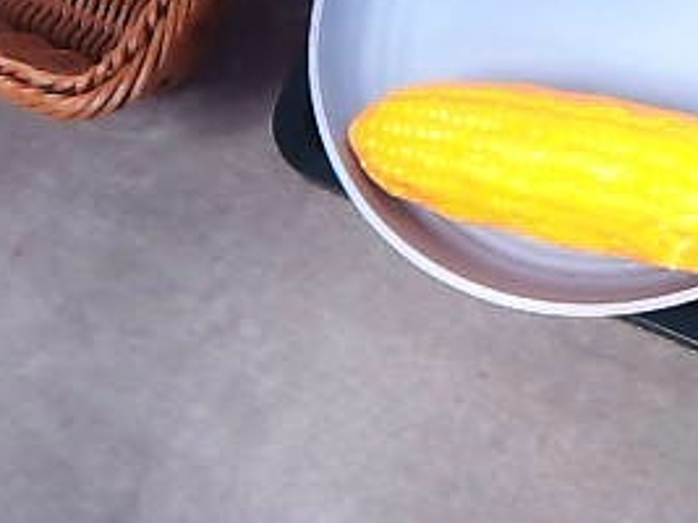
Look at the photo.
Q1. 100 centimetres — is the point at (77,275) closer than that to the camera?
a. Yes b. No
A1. a

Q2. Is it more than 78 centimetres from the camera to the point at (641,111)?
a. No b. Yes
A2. a

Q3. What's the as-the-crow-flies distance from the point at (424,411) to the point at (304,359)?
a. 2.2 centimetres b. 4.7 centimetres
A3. b

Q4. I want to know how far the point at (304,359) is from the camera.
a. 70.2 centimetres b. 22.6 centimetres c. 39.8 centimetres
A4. c

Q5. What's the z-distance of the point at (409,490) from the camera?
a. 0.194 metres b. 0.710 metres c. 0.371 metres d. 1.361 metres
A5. c

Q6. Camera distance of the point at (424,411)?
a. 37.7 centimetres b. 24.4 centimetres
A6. a

